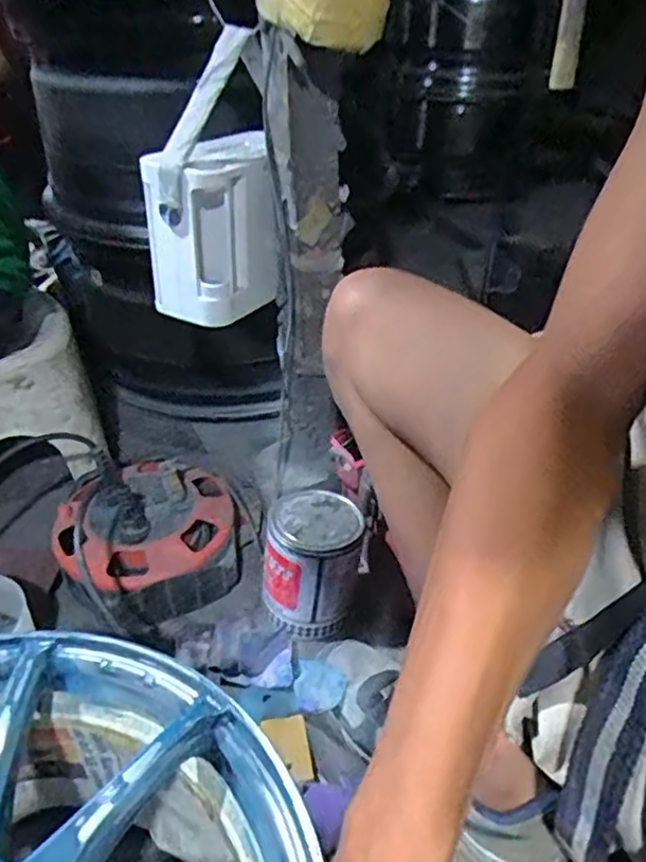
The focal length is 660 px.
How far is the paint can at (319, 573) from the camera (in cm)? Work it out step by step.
Edges: (320, 489), (300, 637)
True size: about 16.9 cm
Size in pixels = sqrt((320 - 300)^2 + (637 - 489)^2) = 149 px
Depth = focal length * true size / size in pixels = 660 * 16.9 / 149 = 74.9 cm
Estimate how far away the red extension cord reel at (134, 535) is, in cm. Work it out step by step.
Edges: (51, 546), (238, 546)
True size: about 22.5 cm
Size in pixels = 238 - 51 = 187 px
Depth = focal length * true size / size in pixels = 660 * 22.5 / 187 = 79.4 cm
